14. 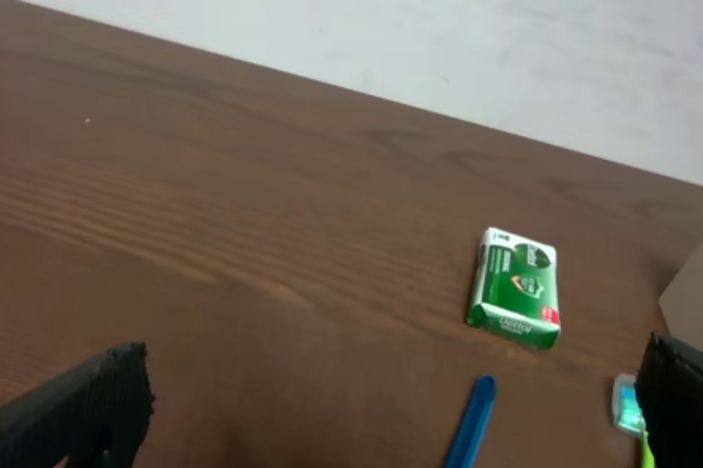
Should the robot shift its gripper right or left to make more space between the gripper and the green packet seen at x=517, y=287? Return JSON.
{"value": "left"}
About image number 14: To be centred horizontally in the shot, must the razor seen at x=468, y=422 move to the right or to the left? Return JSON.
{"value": "left"}
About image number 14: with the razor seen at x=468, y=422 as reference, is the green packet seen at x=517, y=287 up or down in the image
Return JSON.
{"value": "up"}
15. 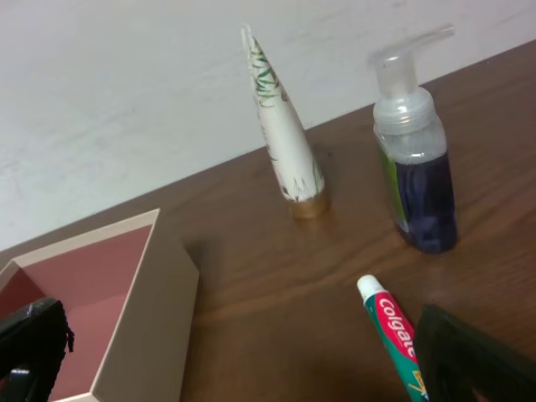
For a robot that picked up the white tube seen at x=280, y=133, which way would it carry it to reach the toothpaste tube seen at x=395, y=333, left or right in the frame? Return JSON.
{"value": "right"}
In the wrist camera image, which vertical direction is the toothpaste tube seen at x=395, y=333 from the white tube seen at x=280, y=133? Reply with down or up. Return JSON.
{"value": "down"}
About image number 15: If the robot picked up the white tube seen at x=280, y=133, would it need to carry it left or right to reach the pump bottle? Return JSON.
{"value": "right"}
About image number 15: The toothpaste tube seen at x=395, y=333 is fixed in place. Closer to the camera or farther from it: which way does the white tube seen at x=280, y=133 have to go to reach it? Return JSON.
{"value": "closer"}
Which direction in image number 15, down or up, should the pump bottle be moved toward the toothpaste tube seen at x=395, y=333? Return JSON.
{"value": "down"}
